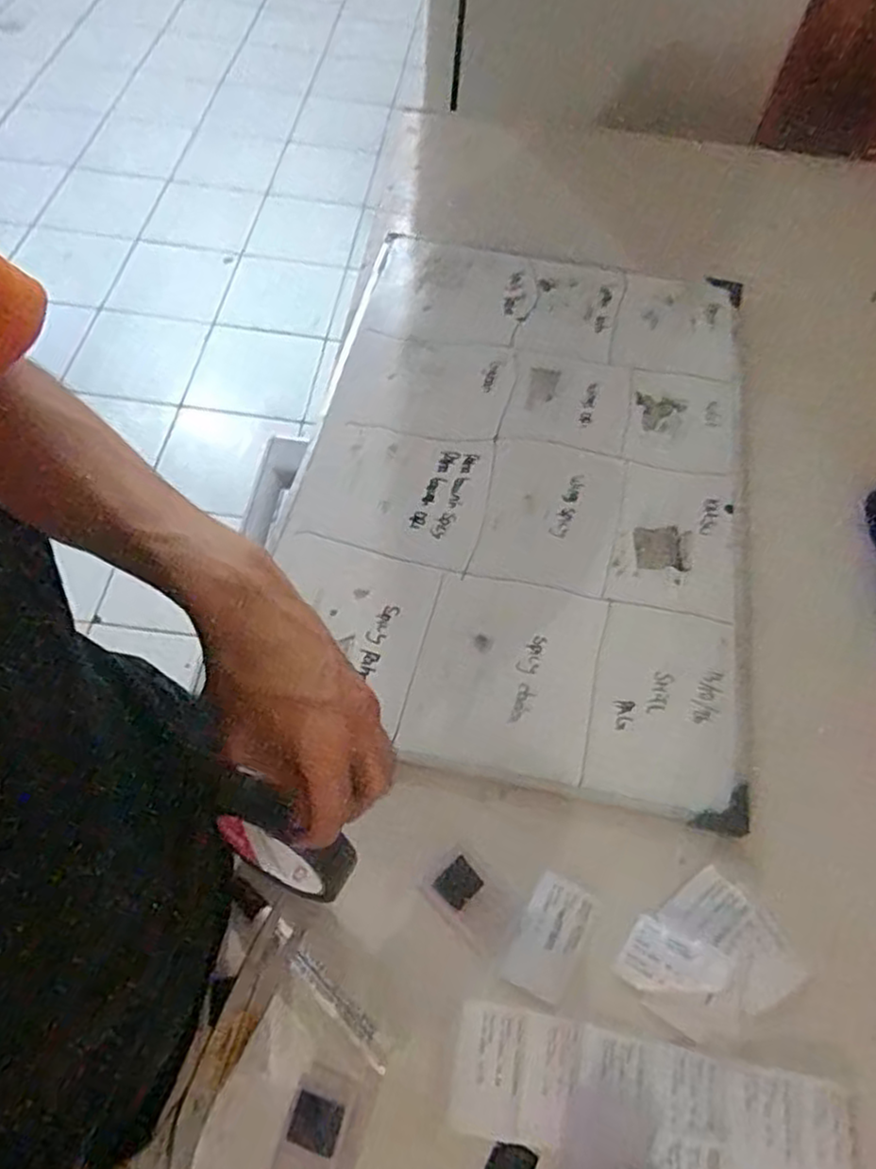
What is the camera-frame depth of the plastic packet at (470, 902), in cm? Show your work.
Edges: (434, 866), (510, 937)
Physical size parallel to the image plane ≈ 6.9 cm
Size in pixels = sqrt((510 - 434)^2 + (937 - 866)^2) = 104 px
Focal length ≈ 740 px
Distance = focal length * physical size / size in pixels = 740 * 6.9 / 104 = 49.1 cm
